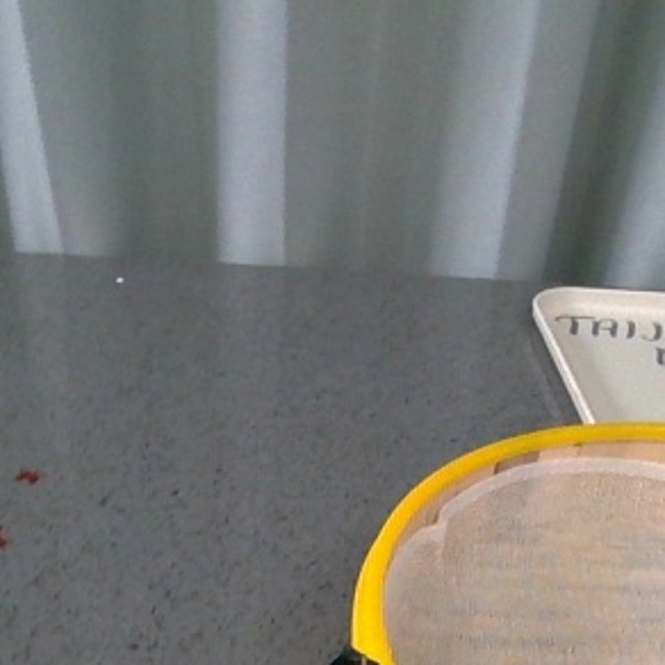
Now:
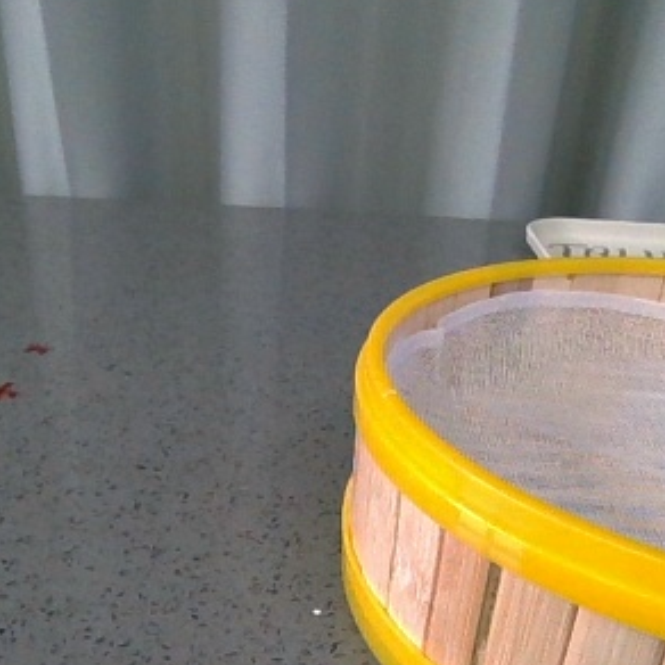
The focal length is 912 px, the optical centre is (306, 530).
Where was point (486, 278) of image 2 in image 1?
[490, 459]
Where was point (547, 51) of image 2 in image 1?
[556, 112]
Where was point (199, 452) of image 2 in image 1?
[194, 623]
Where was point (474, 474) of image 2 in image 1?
out of view
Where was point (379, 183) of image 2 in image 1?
[380, 239]
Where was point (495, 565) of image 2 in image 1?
out of view
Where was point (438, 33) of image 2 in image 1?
[443, 90]
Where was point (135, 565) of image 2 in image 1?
out of view
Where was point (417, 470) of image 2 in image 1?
out of view
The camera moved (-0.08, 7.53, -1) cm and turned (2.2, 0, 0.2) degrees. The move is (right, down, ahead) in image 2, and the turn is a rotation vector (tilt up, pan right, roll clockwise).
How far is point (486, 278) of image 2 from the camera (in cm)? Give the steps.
Same point in image 1: (490, 459)
Lens distortion: small
Corrected for the turn = (490, 459) rotated by (-2.2, 0, -0.2) degrees = (489, 494)
Parallax in y = 494 - 278 = 216 px
Pixels from centre = 494 - 530 = -36 px
Depth = (focal length * move down - pixels from centre * move ahead) / parallax = (912 * 7.53 - (-36) * (-1)) / 216 = (6867.36 - 36) / 216 = 6831.36 / 216 = 31.6 cm
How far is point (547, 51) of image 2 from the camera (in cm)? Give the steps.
Same point in image 1: (556, 112)
Lens distortion: small
Corrected for the turn = (556, 112) rotated by (-2.2, 0, -0.2) degrees = (550, 153)
Parallax in y = 153 - 51 = 102 px
Pixels from centre = 153 - 530 = -377 px
Depth = (focal length * move down - pixels from centre * move ahead) / parallax = (912 * 7.53 - (-377) * (-1)) / 102 = (6867.36 - 377) / 102 = 6490.36 / 102 = 63.6 cm
